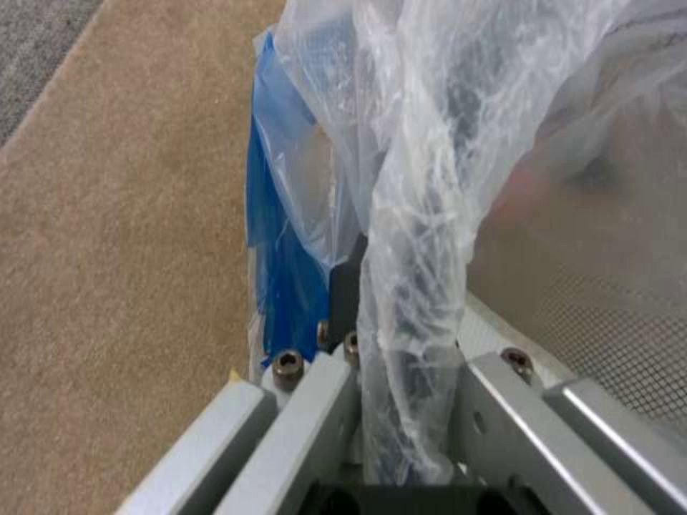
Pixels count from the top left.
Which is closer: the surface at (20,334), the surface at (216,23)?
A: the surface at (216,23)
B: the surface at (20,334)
B
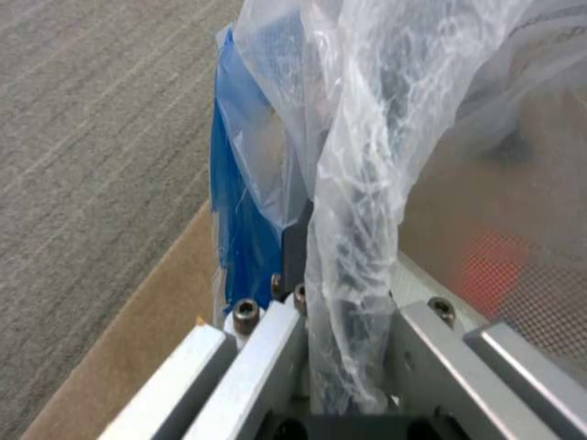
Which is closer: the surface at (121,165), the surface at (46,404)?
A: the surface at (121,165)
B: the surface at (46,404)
B
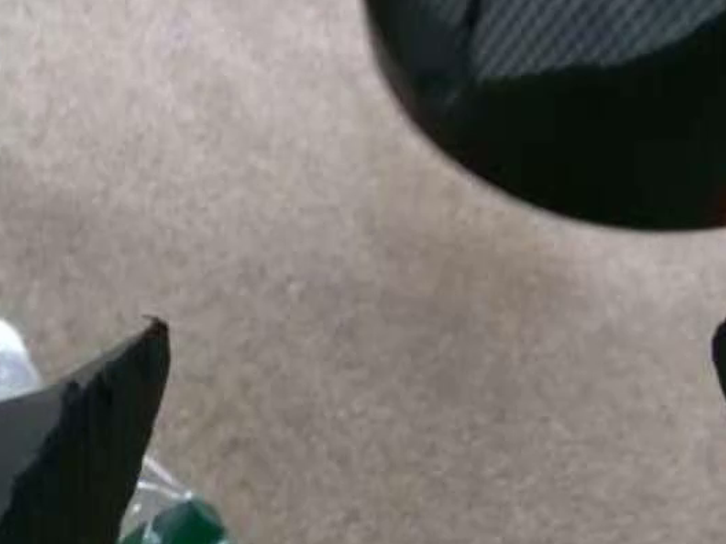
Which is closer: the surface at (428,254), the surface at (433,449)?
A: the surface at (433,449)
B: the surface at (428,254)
A
